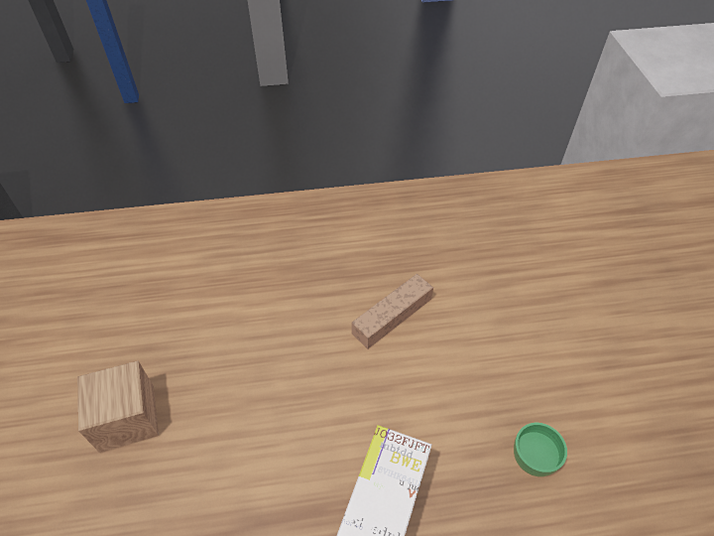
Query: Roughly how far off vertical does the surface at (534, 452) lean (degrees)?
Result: 90
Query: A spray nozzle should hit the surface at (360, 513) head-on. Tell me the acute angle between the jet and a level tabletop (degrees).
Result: 90
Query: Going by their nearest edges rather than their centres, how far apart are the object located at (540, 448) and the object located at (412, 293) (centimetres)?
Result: 12.2
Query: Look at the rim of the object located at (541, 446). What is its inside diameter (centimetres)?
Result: 3.1
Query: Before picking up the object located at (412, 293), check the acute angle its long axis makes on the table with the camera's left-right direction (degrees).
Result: 42
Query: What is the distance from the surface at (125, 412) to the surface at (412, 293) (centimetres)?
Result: 22.7
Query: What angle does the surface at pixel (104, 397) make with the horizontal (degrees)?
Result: 0
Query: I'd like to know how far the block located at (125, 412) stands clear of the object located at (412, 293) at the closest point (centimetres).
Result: 15.5
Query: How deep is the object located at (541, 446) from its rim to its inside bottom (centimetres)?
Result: 1.1
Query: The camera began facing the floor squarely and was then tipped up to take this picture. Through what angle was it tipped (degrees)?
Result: 38
